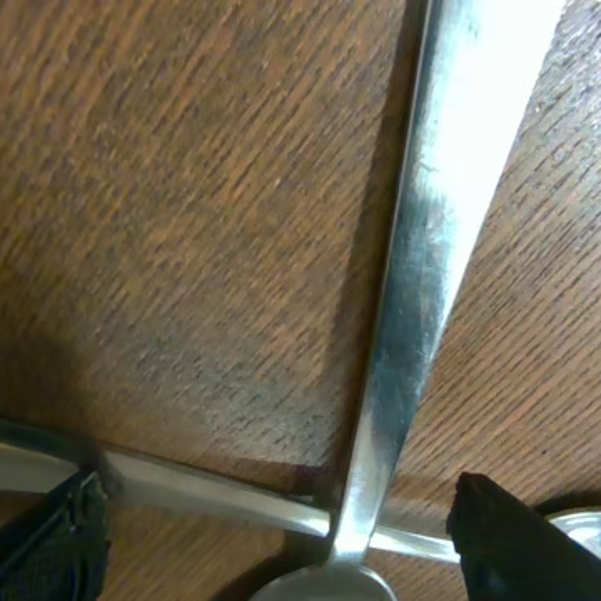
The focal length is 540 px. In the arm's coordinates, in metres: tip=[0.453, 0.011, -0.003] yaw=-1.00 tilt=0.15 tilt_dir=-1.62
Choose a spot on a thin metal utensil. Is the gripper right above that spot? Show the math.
Thin metal utensil: at (488, 35)
Spot straight below the gripper: (271, 465)
Offset right in the picture ~ 0.027 m
Offset up in the picture ~ 0.073 m
Picture right, in the arm's axes = (cos(yaw), sin(yaw)) = (cos(-1.00), sin(-1.00)) = (0.540, -0.841)
Picture up, in the arm's axes = (-sin(yaw), cos(yaw)) = (0.841, 0.540)
Move = offset right * picture right + offset up * picture up = 0.027 * (0.540, -0.841) + 0.073 * (0.841, 0.540) = (0.076, 0.017) m
Target = tip + move = (0.453, 0.011) + (0.076, 0.017) = (0.529, 0.028) m
Length of the move = sqrt(0.076**2 + 0.017**2) = 0.078 m
Lined up (within 0.02 m)? 0.078 >= 0.02, so no
